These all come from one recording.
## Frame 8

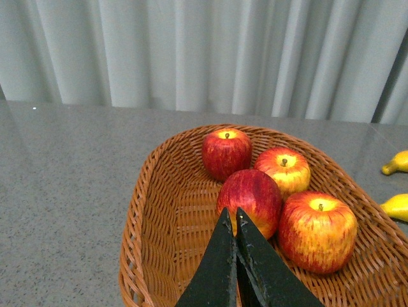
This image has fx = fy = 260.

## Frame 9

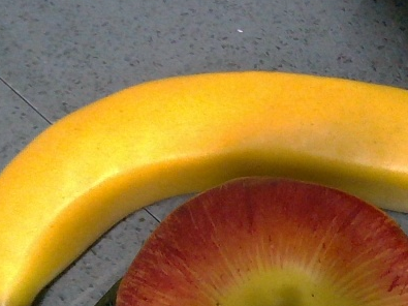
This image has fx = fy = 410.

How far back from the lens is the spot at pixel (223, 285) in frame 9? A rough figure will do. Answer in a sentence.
The spot at pixel (223, 285) in frame 9 lies at roughly 7 centimeters from the camera.

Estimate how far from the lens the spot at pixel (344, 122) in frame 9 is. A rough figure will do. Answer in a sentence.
By my estimate, the spot at pixel (344, 122) in frame 9 is 12 centimeters from the camera.

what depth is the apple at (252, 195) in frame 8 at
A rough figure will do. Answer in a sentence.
From the lens, the apple at (252, 195) in frame 8 is about 24 centimeters away.

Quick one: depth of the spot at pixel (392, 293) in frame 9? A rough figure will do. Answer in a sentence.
The spot at pixel (392, 293) in frame 9 sits 7 centimeters from the camera.

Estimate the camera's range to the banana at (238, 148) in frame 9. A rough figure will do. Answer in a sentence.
The banana at (238, 148) in frame 9 lies at roughly 13 centimeters from the camera.

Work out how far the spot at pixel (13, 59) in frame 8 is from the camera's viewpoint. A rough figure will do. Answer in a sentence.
By my estimate, the spot at pixel (13, 59) in frame 8 is 60 centimeters from the camera.

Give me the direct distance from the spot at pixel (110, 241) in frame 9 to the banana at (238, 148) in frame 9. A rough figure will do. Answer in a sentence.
The distance from the spot at pixel (110, 241) in frame 9 to the banana at (238, 148) in frame 9 is 6 centimeters.

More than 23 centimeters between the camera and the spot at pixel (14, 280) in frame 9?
No.

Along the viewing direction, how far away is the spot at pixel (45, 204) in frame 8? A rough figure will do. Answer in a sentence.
The spot at pixel (45, 204) in frame 8 lies at roughly 33 centimeters from the camera.

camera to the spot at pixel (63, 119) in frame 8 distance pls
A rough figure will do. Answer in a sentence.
The estimated depth of the spot at pixel (63, 119) in frame 8 from the camera is 58 centimeters.

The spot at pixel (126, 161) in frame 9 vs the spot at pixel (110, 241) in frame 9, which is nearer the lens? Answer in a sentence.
Between the spot at pixel (126, 161) in frame 9 and the spot at pixel (110, 241) in frame 9, the one that comes first in depth is the spot at pixel (126, 161) in frame 9.

